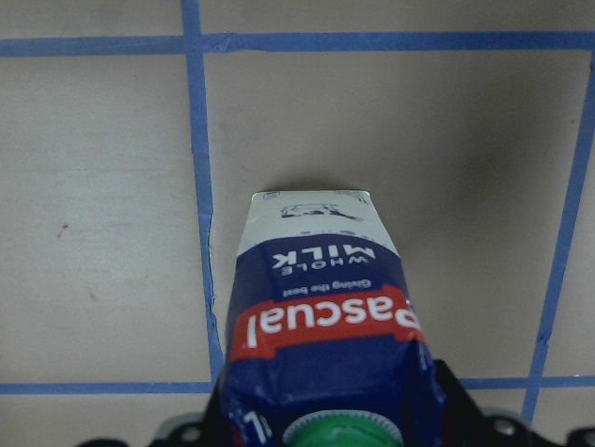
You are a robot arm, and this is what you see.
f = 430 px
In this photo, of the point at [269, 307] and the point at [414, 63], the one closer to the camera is the point at [269, 307].
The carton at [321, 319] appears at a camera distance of 12.1cm.
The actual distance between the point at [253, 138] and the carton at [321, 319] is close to 16.9cm.
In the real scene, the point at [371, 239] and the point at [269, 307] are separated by 6.0cm, point to point.
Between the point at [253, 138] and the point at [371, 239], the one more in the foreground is the point at [371, 239].
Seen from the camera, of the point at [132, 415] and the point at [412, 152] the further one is the point at [132, 415].
